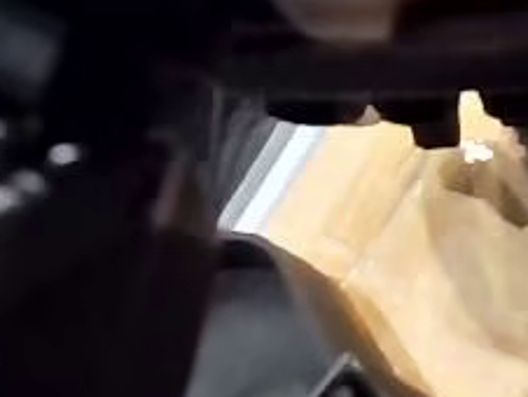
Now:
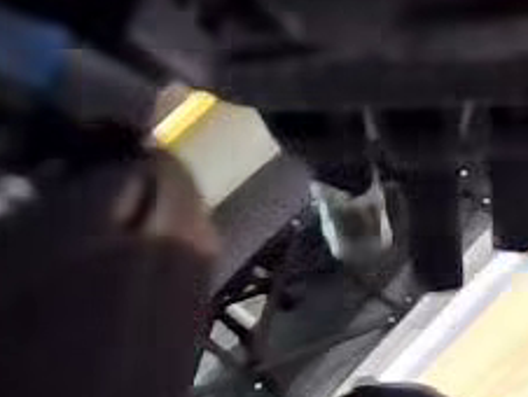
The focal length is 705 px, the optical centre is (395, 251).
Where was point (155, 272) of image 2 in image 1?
on the gripper
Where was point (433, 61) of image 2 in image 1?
on the gripper
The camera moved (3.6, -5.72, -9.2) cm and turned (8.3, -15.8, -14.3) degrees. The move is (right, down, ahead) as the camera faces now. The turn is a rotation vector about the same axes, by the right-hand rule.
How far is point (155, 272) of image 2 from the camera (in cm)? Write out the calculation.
Same point in image 1: it moves with the camera, so can't triangulate
Estimated depth ≈ 6.4 cm
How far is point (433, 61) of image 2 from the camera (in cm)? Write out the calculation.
Same point in image 1: it moves with the camera, so can't triangulate
Estimated depth ≈ 6.0 cm
